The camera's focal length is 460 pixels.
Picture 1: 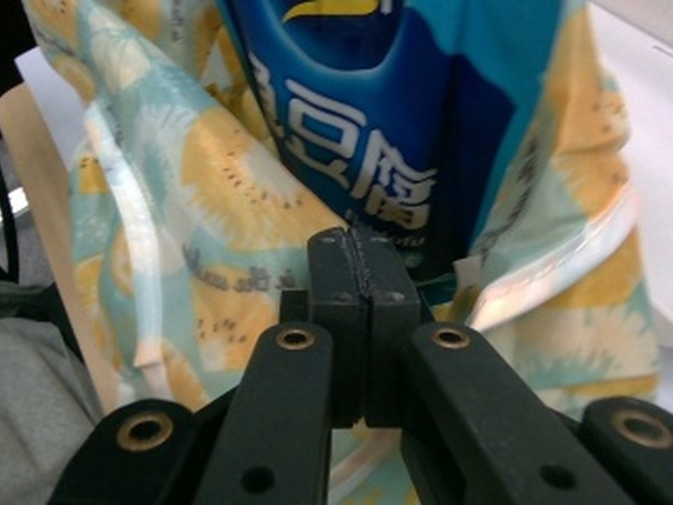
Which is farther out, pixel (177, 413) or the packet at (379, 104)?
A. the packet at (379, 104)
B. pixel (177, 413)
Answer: A
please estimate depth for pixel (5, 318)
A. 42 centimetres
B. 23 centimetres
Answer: A
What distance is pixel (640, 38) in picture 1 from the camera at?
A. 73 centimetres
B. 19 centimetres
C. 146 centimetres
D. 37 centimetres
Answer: D
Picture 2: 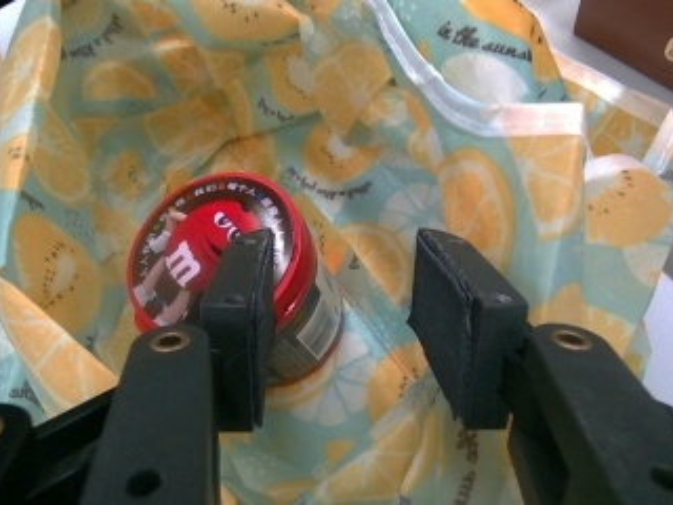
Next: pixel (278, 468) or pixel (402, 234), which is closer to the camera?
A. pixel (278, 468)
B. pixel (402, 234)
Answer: A
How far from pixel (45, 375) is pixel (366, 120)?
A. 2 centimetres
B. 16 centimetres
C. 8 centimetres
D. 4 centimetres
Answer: B
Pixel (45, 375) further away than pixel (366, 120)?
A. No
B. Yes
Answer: A
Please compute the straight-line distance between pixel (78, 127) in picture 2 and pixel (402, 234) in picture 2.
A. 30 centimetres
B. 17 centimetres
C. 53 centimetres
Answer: B
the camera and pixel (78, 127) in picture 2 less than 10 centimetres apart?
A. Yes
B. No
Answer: B
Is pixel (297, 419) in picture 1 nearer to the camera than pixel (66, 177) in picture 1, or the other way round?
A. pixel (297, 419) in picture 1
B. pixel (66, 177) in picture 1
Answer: A
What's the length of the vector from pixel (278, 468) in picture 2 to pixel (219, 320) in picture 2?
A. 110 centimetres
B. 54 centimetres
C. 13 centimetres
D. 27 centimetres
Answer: C
